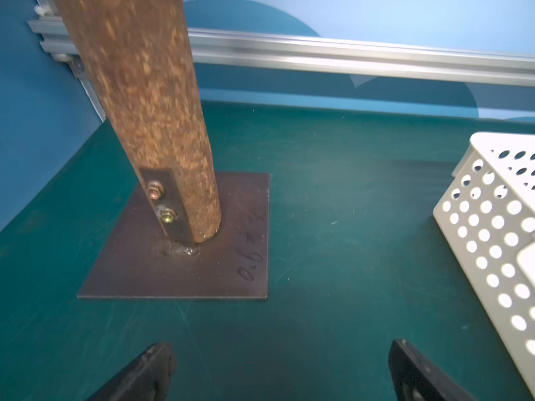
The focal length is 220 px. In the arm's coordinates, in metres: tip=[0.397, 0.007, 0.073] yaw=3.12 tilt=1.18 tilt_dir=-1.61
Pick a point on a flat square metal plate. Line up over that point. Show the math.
Flat square metal plate: pixel (208, 270)
Where the gripper would land: (278, 370)
Gap right in the image ≈ -0.055 m
Gap up in the image ≈ 0.061 m
Image right, in the arm's axes = (cos(yaw), sin(yaw)) = (cos(3.12), sin(3.12)) = (-1.000, 0.022)
Image up, in the arm's axes = (-sin(yaw), cos(yaw)) = (-0.022, -1.000)
Move = gap right × image right + gap up × image up = -0.055 × (-1.000, 0.022) + 0.061 × (-0.022, -1.000) = (0.054, -0.062) m
Goal = tip + move = (0.397, 0.007) + (0.054, -0.062) = (0.451, -0.055) m
Distance to move = √(0.054² + (-0.062)²) = 0.082 m
Lined up already (within 0.02 m)? 0.082 ≥ 0.02, so no
